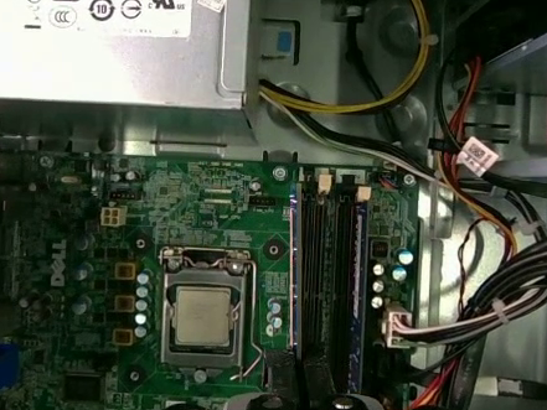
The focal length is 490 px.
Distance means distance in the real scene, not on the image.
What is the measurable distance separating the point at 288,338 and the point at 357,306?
4.6cm

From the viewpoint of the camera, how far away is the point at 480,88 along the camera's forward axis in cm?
27.1

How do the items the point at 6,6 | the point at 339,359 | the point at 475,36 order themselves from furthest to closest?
the point at 339,359 → the point at 475,36 → the point at 6,6

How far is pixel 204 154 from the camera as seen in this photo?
278 millimetres

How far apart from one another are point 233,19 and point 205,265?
167 millimetres

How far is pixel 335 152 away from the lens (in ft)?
0.924

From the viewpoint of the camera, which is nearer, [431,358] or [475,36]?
[475,36]

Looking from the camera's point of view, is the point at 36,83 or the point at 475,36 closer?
the point at 36,83

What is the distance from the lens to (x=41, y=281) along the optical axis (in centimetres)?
27.8

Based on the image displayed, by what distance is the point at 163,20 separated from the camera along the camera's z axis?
133mm

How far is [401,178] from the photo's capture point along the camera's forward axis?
0.903ft

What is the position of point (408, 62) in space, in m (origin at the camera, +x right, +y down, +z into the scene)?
(0.079, -0.083, 0.283)

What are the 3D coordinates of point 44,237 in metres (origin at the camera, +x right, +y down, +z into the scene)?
(-0.130, 0.018, 0.277)

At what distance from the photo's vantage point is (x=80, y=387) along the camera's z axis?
280mm

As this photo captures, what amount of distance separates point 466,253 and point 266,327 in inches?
4.93

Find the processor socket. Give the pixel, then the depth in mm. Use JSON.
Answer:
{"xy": [205, 315], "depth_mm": 274}

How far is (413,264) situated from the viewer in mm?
278

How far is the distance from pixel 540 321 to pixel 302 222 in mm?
158
